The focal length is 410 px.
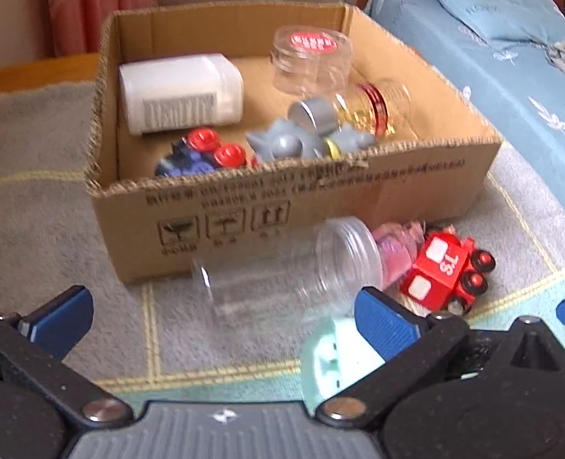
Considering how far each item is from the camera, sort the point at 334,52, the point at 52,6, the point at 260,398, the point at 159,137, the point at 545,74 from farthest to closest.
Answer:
the point at 545,74 > the point at 52,6 > the point at 334,52 > the point at 159,137 > the point at 260,398

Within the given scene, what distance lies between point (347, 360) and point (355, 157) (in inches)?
4.00

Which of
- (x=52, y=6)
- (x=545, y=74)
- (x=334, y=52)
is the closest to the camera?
(x=334, y=52)

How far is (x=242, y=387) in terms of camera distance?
7.91 inches

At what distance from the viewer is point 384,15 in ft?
3.65

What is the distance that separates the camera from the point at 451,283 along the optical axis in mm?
226

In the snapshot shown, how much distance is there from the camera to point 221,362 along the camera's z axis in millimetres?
206

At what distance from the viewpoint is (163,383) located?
19.3cm

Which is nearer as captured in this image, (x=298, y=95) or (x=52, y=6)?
(x=298, y=95)

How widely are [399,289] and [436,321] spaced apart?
158 millimetres

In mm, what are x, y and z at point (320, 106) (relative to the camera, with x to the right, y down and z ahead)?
(27, -82, 267)

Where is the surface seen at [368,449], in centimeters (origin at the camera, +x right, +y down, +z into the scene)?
(1.4, 3.4, 5.5)

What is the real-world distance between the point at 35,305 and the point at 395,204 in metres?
0.22

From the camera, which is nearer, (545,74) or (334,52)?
(334,52)

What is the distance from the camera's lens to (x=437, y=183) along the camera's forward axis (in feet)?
0.80

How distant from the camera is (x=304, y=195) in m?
0.21

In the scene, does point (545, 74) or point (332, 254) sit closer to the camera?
point (332, 254)

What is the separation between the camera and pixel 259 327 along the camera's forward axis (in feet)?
0.73

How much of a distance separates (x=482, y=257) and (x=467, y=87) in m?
0.75

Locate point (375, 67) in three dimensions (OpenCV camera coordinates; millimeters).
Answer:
(94, -155, 370)

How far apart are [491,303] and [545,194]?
16.9 centimetres

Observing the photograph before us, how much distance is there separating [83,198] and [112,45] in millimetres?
136

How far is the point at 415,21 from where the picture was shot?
978 mm
